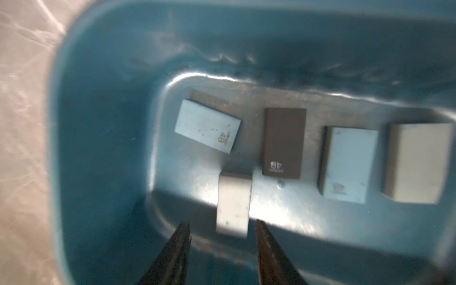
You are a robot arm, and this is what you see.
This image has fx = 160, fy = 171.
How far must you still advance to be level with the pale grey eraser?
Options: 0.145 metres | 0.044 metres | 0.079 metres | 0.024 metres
0.024 metres

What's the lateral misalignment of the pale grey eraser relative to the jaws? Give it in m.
right 0.007 metres

